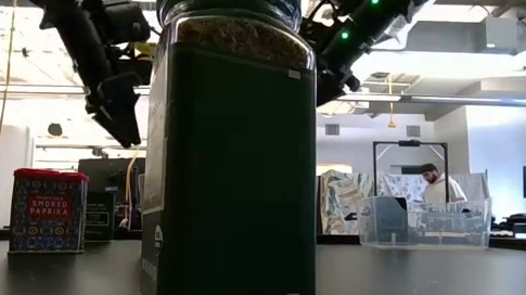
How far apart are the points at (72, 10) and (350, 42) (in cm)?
40.9
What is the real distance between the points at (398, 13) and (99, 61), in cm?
43.7
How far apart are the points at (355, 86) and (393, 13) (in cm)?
12.9
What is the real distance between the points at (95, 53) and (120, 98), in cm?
8.3
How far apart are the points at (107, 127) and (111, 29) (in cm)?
15.3
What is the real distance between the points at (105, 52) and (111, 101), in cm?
9.1
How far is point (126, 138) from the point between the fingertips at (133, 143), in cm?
3.2
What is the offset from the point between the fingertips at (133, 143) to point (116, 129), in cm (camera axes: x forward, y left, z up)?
1.6, 3.5, 2.6
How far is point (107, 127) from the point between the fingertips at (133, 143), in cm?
5.6
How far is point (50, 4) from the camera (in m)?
0.52
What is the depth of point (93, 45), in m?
0.52
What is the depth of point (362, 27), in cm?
51.4
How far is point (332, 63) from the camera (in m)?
0.54
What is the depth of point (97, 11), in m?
0.54
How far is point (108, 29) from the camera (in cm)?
55.0
